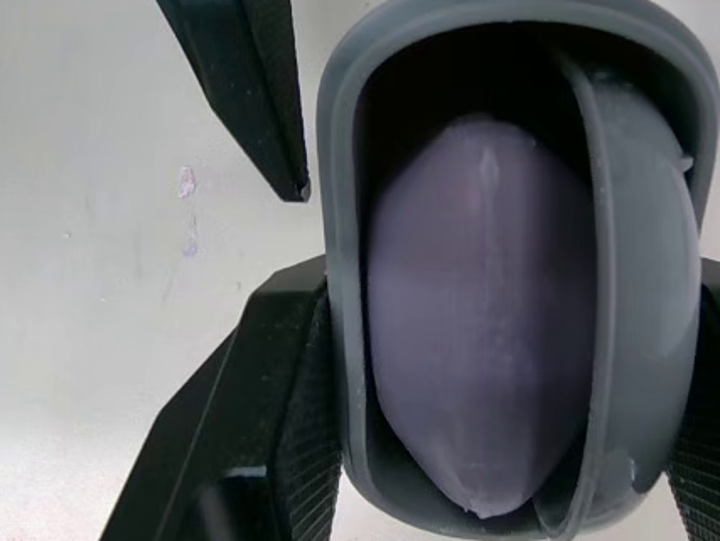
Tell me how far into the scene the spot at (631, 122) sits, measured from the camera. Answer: Approximately 5.9 cm
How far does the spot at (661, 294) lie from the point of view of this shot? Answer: Approximately 5.9 cm
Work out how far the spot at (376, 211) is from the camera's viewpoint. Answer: Approximately 6.9 cm
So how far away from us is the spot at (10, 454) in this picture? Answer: Approximately 15.3 cm
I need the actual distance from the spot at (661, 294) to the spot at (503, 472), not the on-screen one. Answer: Approximately 2.3 cm
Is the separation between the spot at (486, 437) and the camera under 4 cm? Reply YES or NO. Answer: NO
